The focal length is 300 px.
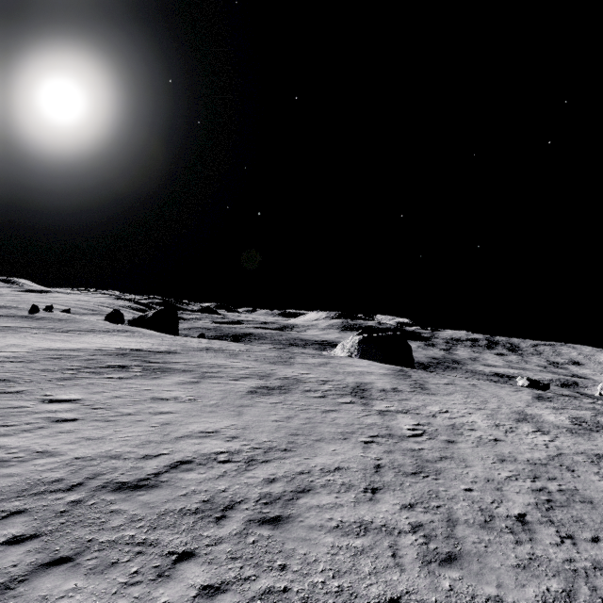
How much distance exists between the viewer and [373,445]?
1338 cm

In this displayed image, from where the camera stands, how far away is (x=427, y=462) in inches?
478

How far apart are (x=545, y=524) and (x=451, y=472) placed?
3.06 m

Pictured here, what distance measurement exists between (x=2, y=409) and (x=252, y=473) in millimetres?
11696

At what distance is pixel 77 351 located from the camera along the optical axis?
27.7m

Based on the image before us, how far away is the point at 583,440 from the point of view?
1727cm

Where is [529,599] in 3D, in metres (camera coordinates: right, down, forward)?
(4.51, 5.88, 5.95)

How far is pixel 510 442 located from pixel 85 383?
24166 millimetres

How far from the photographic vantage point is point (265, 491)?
8758mm

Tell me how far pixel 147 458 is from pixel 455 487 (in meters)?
10.4

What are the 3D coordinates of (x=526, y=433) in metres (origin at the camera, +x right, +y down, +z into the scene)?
(13.09, 7.71, 17.56)

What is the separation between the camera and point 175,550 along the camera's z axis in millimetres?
6203

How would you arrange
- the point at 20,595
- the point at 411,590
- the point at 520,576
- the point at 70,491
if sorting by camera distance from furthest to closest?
1. the point at 70,491
2. the point at 520,576
3. the point at 411,590
4. the point at 20,595

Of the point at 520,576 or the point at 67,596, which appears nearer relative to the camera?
the point at 67,596

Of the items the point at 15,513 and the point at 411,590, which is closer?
the point at 411,590

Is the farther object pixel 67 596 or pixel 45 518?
pixel 45 518

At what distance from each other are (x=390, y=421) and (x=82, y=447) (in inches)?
574

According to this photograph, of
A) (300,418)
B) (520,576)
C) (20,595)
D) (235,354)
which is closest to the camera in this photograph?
(20,595)

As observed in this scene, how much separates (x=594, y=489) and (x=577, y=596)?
291 inches

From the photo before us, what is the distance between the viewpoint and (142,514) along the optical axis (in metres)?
7.18

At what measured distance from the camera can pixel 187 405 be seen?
16.2 m

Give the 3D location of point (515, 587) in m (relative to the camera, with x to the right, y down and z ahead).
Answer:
(4.42, 5.89, 6.21)

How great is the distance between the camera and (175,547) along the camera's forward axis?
20.6 feet
